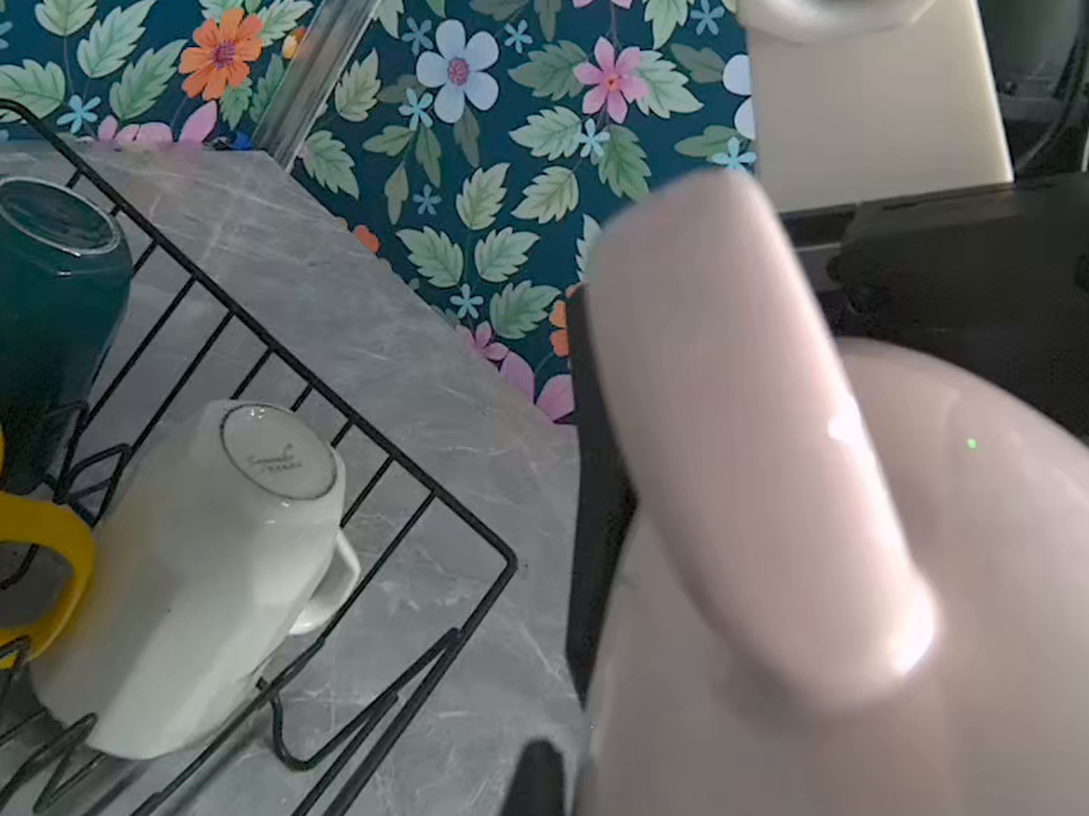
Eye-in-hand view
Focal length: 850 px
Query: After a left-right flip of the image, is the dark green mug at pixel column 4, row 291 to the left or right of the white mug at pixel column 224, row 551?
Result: right
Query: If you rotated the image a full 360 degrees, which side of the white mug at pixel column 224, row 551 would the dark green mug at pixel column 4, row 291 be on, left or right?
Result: left
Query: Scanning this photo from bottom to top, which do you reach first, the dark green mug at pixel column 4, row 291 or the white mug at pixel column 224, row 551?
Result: the white mug
